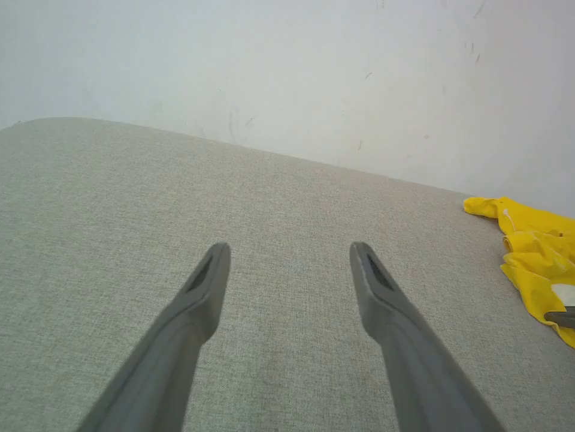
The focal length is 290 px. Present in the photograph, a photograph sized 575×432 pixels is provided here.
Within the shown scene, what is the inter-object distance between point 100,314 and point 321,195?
238 millimetres

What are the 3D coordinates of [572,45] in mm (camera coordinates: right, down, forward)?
(501, -299, 469)

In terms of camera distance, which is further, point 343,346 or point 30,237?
point 30,237

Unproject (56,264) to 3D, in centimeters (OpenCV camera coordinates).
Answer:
(-16.0, 3.4, 21.0)

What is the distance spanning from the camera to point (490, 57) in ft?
1.612

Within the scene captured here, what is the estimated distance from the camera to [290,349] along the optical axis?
18.7 centimetres

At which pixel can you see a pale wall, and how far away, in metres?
(278, 59), 0.521 metres

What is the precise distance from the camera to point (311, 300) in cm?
21.6

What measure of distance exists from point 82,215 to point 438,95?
57.9 centimetres

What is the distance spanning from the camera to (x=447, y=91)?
530mm

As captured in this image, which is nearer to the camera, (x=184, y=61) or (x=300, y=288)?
(x=300, y=288)

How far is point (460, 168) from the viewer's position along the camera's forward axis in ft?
2.019

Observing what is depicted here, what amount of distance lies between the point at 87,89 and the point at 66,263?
510mm

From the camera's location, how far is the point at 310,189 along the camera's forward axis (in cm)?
35.4

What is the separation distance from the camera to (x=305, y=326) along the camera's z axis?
200mm

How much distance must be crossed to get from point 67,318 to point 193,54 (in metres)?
0.491

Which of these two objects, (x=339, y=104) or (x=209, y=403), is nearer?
(x=209, y=403)

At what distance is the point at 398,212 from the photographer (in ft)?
1.130
